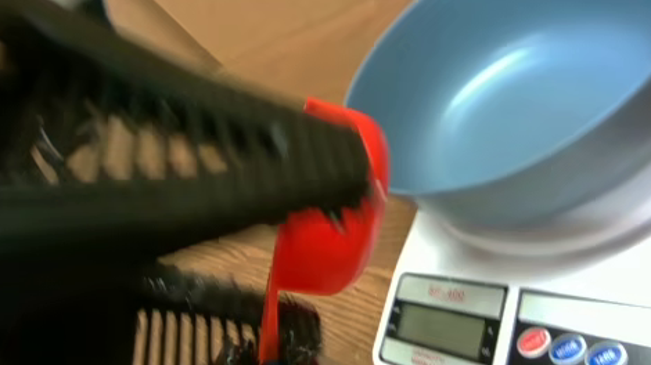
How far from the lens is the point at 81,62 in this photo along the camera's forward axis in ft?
0.236

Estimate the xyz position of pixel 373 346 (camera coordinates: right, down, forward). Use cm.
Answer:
(3.1, 10.6, 29.0)

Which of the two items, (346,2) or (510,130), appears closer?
(510,130)

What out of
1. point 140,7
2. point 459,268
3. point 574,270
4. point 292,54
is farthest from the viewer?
point 140,7

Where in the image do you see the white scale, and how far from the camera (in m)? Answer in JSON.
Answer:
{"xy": [535, 339], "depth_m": 0.214}

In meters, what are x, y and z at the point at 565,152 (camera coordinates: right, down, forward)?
(0.084, -0.010, 0.167)

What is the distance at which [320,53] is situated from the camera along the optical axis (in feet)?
2.022

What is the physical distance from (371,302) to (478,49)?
18.0 centimetres

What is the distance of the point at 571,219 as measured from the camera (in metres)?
0.211

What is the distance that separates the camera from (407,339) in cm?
25.8

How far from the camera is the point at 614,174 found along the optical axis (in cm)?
19.2

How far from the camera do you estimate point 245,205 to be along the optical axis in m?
0.062

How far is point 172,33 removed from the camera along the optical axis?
0.865 meters

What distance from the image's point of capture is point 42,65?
0.240 feet

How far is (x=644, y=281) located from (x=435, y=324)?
0.097 meters

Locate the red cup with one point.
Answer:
[327, 250]

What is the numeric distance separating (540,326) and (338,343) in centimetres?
13.8

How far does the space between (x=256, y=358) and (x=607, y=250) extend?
19.0 cm

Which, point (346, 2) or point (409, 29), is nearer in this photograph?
point (409, 29)
